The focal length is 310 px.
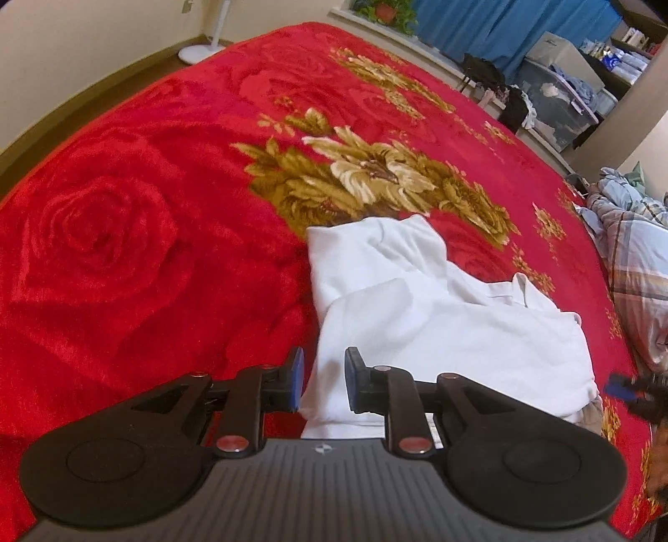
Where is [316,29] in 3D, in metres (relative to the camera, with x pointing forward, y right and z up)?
(0.873, -0.034, 0.919)

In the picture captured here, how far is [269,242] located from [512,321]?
27.3cm

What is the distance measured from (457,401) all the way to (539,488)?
1.52 inches

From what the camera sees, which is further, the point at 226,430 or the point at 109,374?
the point at 109,374

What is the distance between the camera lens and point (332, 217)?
0.32 m

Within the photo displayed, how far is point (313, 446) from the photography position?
0.197ft

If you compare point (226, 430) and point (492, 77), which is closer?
point (226, 430)

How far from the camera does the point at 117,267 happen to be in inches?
7.61

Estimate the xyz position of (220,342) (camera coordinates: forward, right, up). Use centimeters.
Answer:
(20.1, -7.2, -4.4)

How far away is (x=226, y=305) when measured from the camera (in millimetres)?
218

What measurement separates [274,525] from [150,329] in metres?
0.18

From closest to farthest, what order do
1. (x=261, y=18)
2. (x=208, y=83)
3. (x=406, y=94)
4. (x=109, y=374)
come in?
(x=109, y=374)
(x=208, y=83)
(x=406, y=94)
(x=261, y=18)

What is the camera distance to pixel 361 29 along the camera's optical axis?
1.37m

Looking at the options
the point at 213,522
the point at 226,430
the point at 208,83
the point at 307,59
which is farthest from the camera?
the point at 307,59

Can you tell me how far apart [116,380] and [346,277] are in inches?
7.11

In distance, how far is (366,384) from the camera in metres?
0.10

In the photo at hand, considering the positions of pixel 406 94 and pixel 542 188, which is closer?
pixel 406 94

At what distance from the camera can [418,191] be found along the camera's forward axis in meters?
0.43

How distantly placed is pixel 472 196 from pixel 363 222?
349 mm

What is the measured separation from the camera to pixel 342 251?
24.9 centimetres

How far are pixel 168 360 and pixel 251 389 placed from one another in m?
0.12

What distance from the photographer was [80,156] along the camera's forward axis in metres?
0.23

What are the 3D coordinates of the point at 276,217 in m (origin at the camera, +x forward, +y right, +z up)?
(0.287, -0.046, 0.058)
